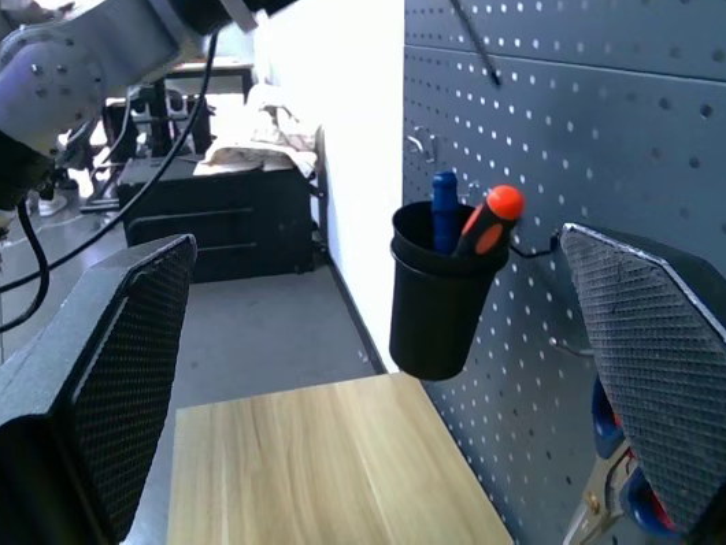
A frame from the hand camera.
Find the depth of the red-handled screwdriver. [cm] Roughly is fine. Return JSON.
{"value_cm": 31}
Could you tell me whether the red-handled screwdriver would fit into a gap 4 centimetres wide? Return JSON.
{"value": true}
